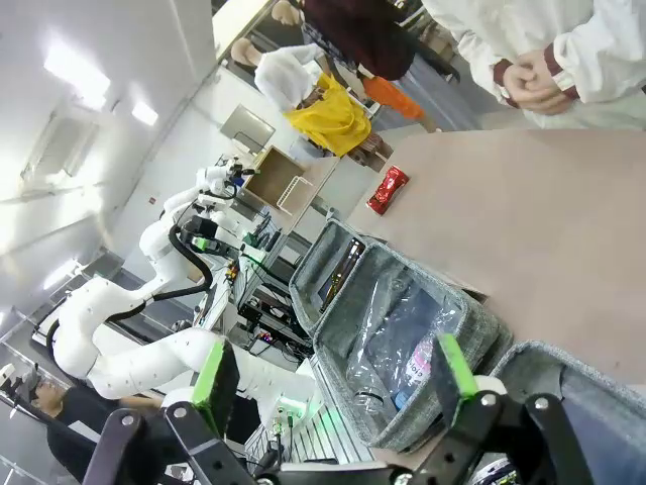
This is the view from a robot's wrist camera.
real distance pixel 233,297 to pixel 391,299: 1.91 m
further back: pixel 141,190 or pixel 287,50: pixel 141,190
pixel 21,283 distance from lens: 2.62 m
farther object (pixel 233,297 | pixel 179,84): pixel 179,84
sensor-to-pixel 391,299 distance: 0.64 m
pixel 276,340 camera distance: 2.52 m
